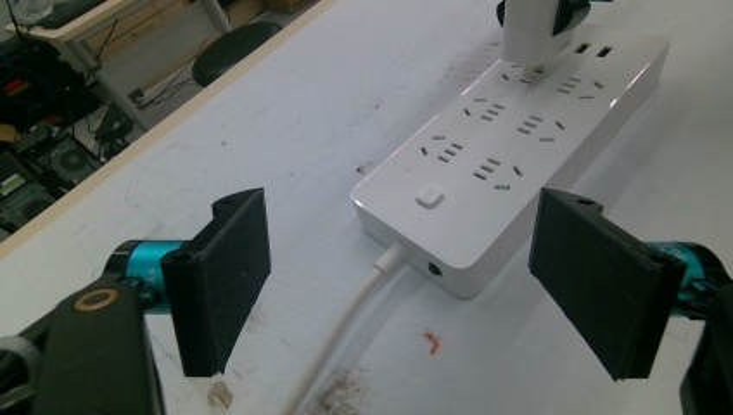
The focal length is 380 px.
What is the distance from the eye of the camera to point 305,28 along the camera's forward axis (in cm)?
48.0

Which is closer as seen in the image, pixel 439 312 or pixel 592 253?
pixel 592 253

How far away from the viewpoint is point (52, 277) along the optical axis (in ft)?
0.973

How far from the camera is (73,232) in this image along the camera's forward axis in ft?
1.078

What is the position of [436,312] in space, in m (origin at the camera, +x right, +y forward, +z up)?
(0.036, 0.194, -0.054)

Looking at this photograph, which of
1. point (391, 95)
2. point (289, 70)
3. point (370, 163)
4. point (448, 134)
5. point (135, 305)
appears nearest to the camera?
point (135, 305)

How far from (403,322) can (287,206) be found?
0.415 feet

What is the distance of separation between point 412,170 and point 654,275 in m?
0.162

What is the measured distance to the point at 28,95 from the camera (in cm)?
186.0

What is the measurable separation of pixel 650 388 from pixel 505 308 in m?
0.062

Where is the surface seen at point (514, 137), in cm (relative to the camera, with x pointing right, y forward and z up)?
(8.5, 21.7, 4.1)

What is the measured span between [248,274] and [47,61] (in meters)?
2.525

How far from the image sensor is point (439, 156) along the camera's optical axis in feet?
0.730

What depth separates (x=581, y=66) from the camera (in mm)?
241

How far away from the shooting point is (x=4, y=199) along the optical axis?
1.109 meters

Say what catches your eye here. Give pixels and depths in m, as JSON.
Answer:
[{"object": "switch", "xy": [429, 199], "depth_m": 0.201}]

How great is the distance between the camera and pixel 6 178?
3.679 ft
